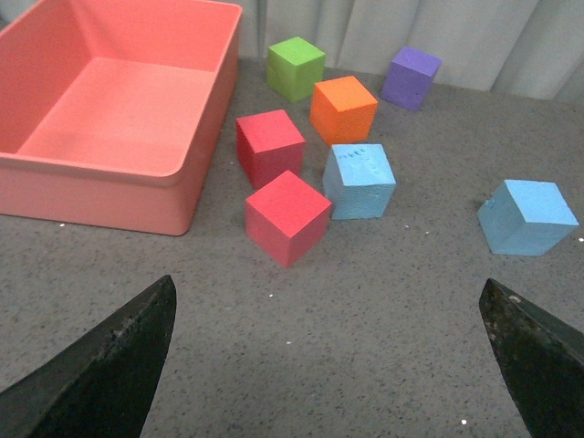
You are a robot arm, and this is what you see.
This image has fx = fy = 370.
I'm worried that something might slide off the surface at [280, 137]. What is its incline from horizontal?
about 0°

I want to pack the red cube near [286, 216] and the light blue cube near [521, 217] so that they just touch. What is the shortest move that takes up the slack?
about 7.5 inches

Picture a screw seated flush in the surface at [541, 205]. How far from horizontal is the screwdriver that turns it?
about 89°

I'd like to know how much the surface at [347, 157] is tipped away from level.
about 2°

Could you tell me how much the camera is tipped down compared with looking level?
about 51°

